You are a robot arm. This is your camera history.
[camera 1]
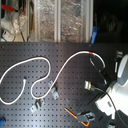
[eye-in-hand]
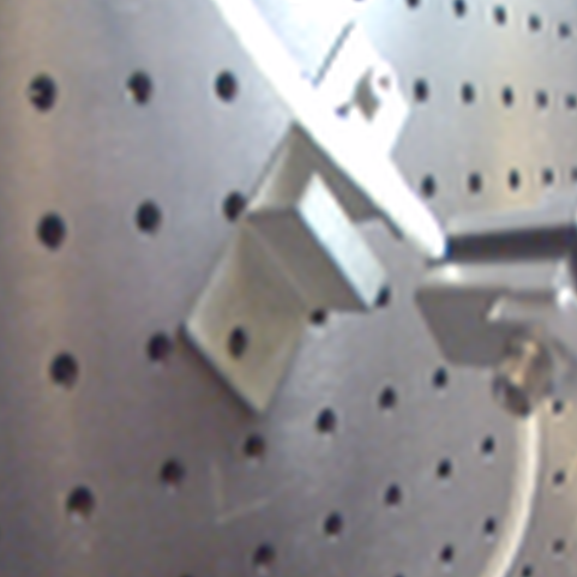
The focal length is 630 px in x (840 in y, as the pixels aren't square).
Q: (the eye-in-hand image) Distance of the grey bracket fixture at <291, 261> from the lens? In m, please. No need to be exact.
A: 0.17 m
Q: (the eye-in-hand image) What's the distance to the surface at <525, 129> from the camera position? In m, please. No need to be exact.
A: 0.24 m
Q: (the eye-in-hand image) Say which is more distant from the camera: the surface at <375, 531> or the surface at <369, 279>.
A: the surface at <375, 531>
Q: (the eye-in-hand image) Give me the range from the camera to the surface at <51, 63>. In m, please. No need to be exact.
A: 0.14 m
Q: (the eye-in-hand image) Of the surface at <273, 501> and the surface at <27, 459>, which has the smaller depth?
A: the surface at <27, 459>
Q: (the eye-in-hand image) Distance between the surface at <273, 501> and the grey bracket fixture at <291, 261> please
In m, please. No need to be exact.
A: 0.05 m
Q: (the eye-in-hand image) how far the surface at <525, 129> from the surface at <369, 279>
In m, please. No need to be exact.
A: 0.12 m
